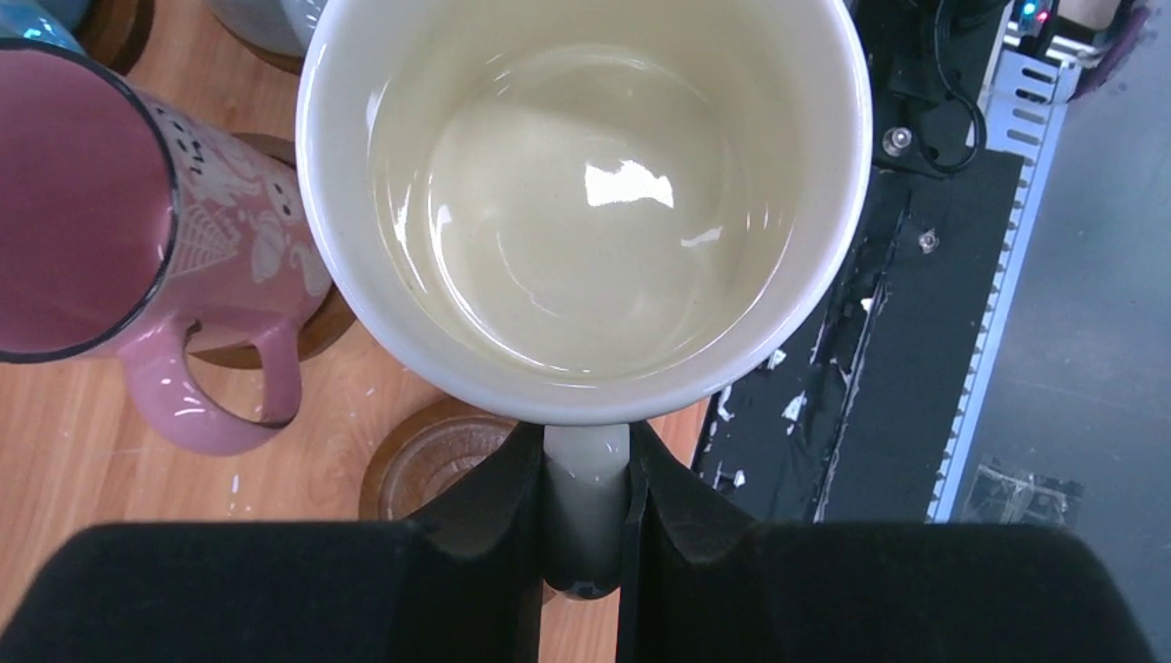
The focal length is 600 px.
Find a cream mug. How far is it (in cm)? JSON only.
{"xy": [583, 173], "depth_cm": 13.3}
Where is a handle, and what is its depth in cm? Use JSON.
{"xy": [181, 410], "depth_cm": 17.1}
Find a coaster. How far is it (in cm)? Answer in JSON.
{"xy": [111, 33], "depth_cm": 26.9}
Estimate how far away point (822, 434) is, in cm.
29.5
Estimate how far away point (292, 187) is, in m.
0.24
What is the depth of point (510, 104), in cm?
13.0
